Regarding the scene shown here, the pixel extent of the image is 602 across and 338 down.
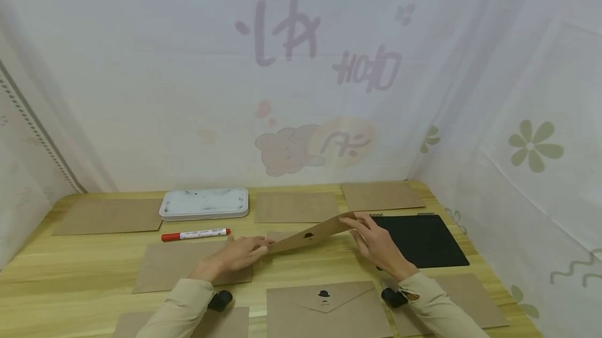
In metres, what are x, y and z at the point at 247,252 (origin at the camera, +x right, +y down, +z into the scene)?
(-0.100, 0.173, 0.460)

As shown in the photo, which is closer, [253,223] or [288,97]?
[288,97]

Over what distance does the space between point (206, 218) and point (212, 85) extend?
0.334m

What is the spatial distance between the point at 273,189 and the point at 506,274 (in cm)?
56.2

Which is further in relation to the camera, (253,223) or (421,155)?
(421,155)

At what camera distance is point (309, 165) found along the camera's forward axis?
688 millimetres

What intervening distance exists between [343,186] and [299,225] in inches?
8.06

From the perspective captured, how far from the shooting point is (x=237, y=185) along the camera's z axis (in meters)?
0.661

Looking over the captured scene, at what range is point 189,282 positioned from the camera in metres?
0.376

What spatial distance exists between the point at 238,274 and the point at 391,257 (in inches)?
11.90

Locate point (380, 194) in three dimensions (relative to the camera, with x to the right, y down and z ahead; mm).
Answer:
(233, 84, 724)

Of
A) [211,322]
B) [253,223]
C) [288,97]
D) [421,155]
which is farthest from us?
[421,155]

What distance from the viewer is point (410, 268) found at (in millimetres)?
450

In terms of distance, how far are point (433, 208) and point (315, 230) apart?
390 millimetres

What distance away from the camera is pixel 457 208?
2.152 ft

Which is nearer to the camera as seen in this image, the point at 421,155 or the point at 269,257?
the point at 269,257

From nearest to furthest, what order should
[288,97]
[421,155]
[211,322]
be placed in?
[211,322] < [288,97] < [421,155]

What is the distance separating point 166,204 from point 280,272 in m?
0.325

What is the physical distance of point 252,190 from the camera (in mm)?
682

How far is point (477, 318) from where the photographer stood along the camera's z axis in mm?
481

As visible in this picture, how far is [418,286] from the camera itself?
0.417 meters

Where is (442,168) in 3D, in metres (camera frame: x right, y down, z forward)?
(0.385, -0.001, 0.681)

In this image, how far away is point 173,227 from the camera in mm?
561
